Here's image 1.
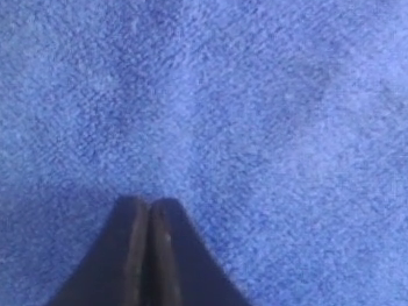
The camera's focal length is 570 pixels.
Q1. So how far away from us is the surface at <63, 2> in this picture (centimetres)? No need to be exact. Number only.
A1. 12

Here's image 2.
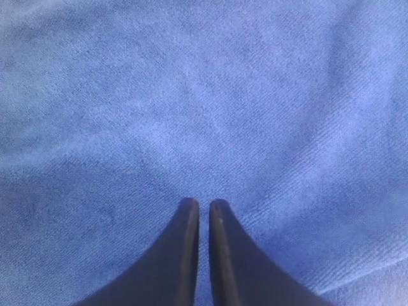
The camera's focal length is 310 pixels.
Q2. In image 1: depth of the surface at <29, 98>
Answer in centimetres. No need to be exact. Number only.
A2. 12

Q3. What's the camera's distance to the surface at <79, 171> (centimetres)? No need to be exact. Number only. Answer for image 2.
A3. 18

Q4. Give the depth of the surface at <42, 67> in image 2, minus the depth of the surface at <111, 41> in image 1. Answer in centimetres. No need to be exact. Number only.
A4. 7

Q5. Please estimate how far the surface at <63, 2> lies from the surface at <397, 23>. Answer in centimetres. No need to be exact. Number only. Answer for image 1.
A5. 7

